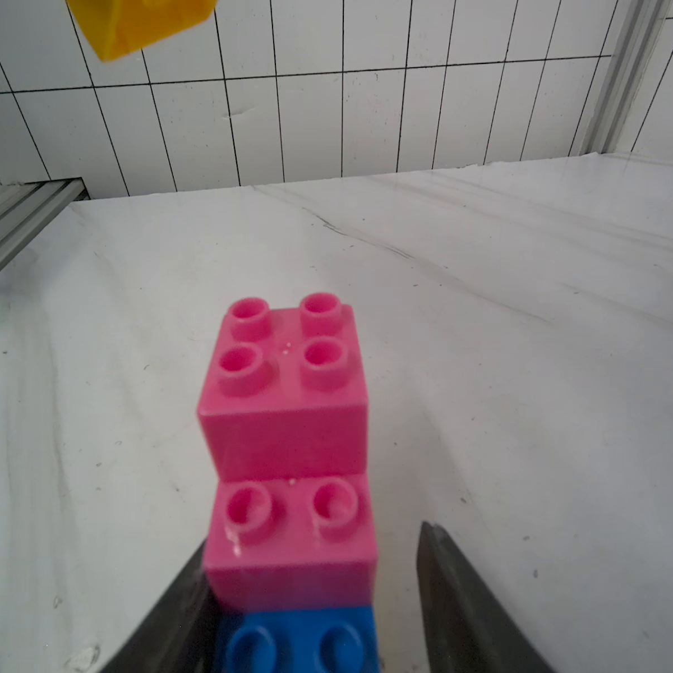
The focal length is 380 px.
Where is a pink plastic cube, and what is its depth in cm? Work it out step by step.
Location: (285, 400)
Edges: (201, 392), (364, 381)
Size in the image = √((364 - 201)² + (392 - 381)²) = 163 px
Actual size ≈ 3.1 cm
Distance from the camera = focal length × actual size / size in the image = 380 × 3.1 / 163 = 7.2 cm
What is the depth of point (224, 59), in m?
0.424
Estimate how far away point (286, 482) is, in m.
0.076
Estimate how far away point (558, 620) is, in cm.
10.8
